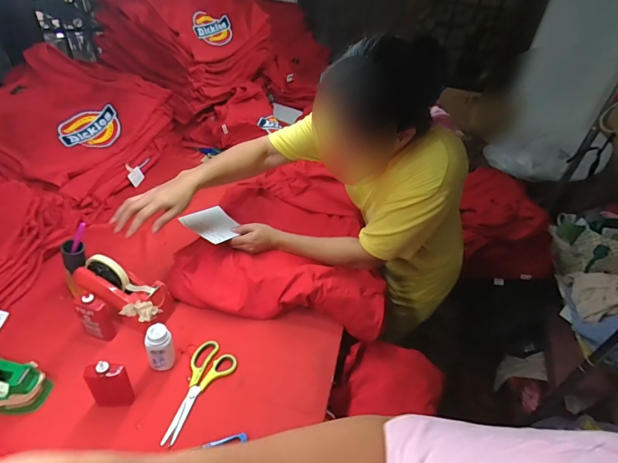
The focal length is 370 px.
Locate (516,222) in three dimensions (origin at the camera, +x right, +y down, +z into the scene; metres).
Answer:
(0.722, -0.030, 1.285)

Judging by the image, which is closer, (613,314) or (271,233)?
(271,233)

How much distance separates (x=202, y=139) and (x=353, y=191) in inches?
26.22

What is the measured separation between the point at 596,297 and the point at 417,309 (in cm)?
62.2

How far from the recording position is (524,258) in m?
1.345

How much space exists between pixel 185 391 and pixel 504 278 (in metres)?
1.259

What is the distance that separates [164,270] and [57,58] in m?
0.753

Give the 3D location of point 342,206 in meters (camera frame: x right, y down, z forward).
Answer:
(0.098, -0.072, 1.076)

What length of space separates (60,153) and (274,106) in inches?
34.94

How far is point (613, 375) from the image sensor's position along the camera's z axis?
113.6 cm

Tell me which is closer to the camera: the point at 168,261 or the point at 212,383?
the point at 212,383

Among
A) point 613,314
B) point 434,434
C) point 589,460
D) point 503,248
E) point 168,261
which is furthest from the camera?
point 503,248

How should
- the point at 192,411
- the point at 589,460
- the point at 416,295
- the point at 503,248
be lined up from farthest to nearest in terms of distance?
the point at 503,248
the point at 416,295
the point at 192,411
the point at 589,460

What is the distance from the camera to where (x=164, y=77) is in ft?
3.903

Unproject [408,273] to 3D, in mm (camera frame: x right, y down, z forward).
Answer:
(265, 113, 986)

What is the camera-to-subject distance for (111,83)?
115.1 centimetres

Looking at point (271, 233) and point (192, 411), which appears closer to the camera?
point (192, 411)

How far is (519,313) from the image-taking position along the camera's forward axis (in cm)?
150.9

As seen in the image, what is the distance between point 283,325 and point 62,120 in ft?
2.816

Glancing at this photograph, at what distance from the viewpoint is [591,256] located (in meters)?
1.319

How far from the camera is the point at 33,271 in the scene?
785mm

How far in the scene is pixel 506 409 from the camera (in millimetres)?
1590

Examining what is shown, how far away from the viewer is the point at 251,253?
87.8 centimetres
